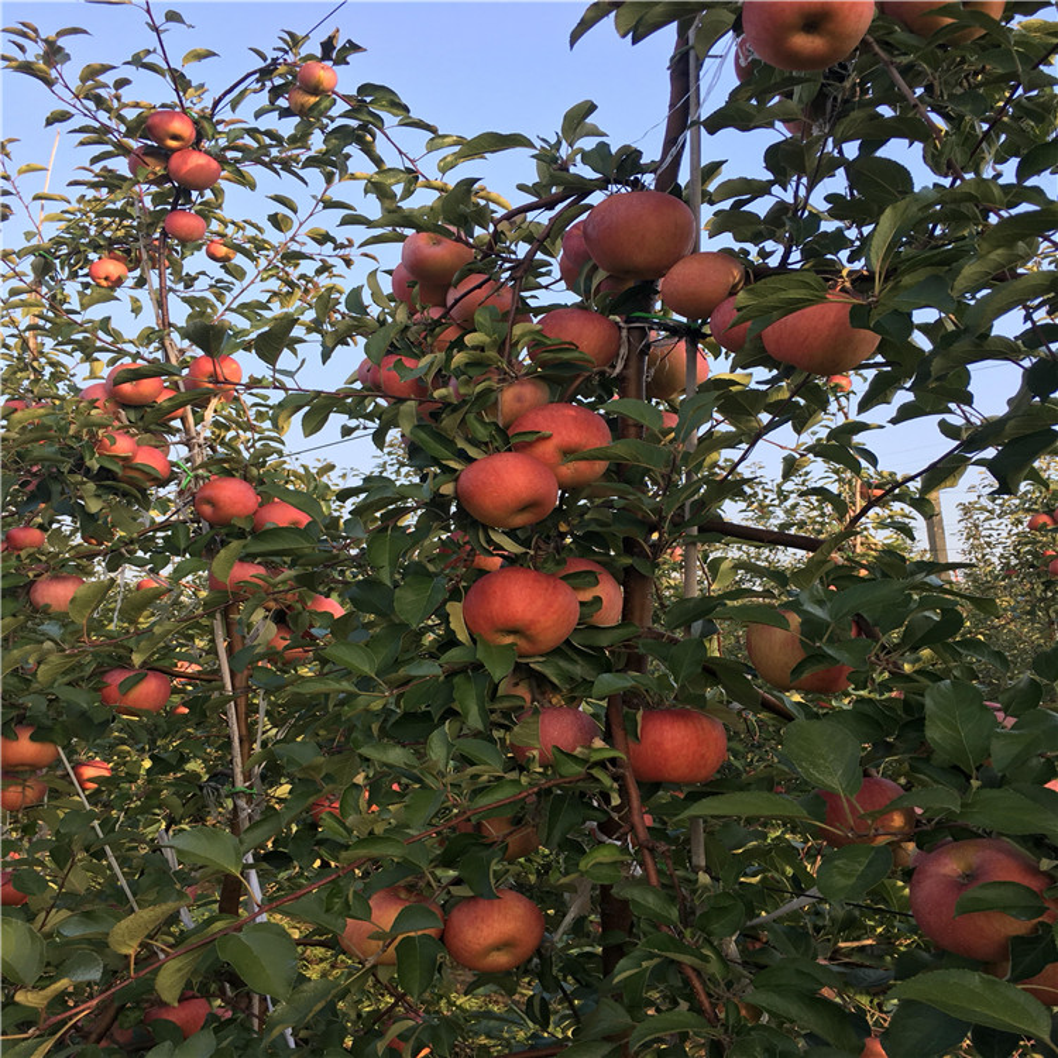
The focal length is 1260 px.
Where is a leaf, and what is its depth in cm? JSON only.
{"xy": [263, 958], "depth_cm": 93.0}
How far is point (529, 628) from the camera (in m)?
1.108
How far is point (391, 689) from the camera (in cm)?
115.6
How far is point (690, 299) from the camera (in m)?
1.212
